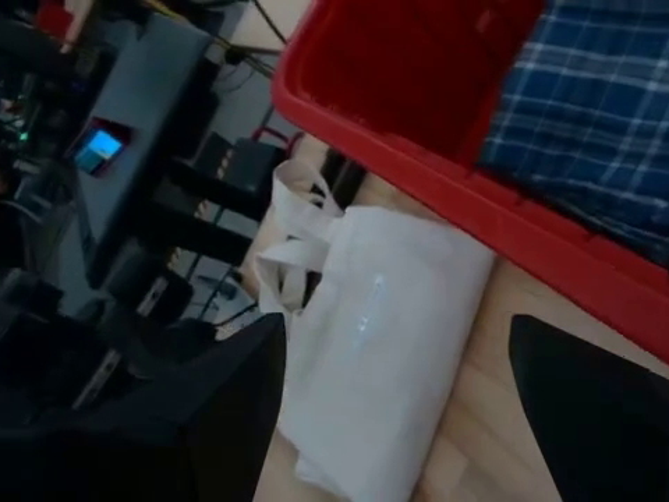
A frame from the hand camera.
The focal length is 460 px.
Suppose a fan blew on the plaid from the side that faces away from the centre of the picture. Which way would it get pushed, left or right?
left
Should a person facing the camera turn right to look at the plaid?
no
